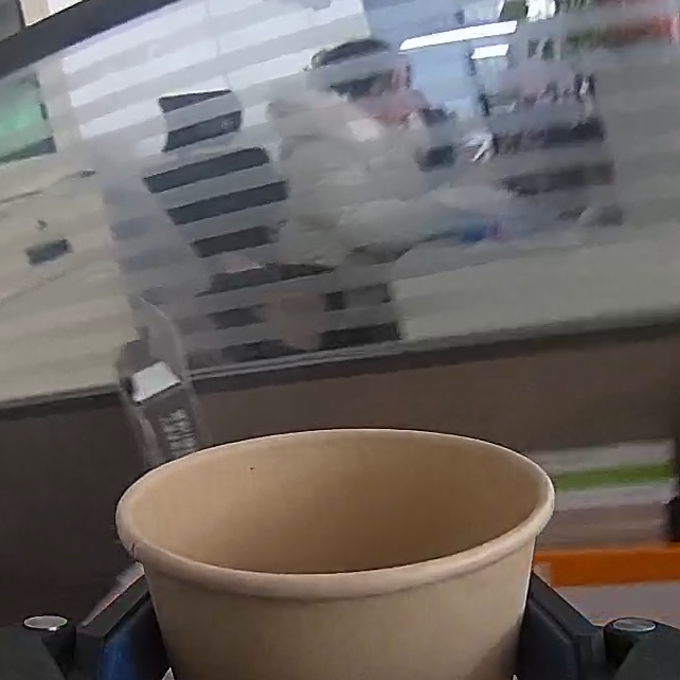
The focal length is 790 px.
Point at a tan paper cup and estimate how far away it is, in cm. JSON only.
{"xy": [339, 608], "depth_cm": 8.7}
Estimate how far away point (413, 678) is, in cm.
9.3
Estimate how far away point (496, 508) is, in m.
0.12
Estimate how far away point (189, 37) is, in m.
0.36
